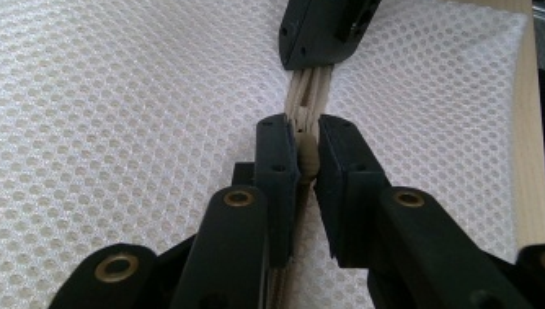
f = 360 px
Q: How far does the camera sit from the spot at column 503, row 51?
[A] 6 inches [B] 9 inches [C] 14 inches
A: A
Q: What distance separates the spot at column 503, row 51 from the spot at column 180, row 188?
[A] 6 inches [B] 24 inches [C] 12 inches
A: A
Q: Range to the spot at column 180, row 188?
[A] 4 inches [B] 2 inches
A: A
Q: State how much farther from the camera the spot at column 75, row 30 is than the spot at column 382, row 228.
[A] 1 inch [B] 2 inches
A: B
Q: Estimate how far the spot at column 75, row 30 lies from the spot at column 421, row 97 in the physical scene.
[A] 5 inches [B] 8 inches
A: A
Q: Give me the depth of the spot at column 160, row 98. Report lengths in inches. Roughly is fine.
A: 5 inches
